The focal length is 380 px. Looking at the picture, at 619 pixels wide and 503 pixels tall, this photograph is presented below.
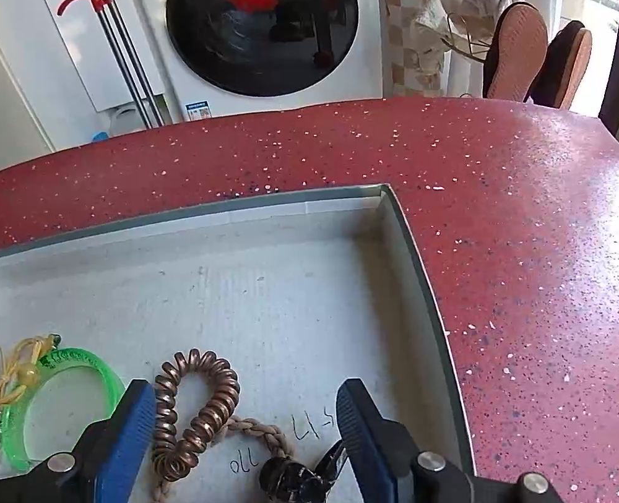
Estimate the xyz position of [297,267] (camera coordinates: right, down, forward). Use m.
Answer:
(-0.006, 0.009, 0.203)

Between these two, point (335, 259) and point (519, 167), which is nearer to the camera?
point (335, 259)

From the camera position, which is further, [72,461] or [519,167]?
[519,167]

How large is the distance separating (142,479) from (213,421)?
4.6cm

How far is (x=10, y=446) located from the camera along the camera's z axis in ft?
0.409

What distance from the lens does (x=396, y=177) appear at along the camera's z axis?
0.252 meters

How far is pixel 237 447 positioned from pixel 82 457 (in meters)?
0.085

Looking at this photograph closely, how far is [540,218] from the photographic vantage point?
8.71 inches

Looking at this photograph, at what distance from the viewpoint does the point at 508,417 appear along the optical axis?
0.145m

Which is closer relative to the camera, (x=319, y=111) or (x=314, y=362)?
(x=314, y=362)

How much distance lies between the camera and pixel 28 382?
145 millimetres

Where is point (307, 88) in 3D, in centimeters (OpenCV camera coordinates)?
(1.0, -46.5, 102.2)

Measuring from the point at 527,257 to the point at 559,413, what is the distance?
9.4 cm

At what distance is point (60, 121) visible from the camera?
0.801 metres

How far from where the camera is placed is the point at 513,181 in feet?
0.803

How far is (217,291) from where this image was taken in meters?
0.196

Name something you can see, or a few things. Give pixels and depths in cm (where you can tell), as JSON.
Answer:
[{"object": "shallow grey tray", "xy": [193, 216], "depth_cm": 19.5}, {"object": "copper coil hair tie", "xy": [205, 414]}, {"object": "green bangle", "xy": [82, 359]}, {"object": "red speckled counter", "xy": [564, 303], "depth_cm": 18.0}, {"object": "black clip", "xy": [304, 489], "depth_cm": 11.4}, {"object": "yellow beaded cord", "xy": [23, 374]}]
